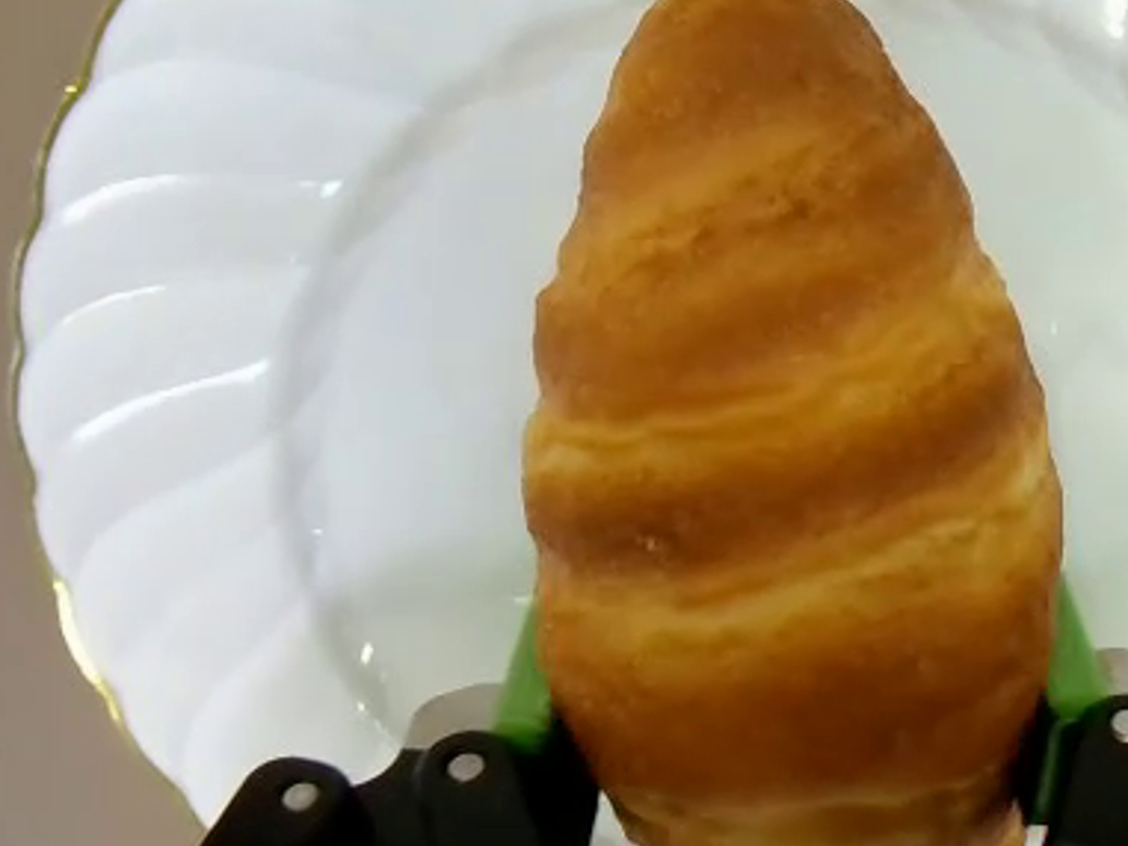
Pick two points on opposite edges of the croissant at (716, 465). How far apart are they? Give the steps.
Real size: about 5.3 cm
Opposite edges: (525, 465), (1052, 465)
Apparent size = 1052 - 525 = 527 px
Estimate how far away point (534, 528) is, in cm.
10.7
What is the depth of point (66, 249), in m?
0.12
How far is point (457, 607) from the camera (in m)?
0.14
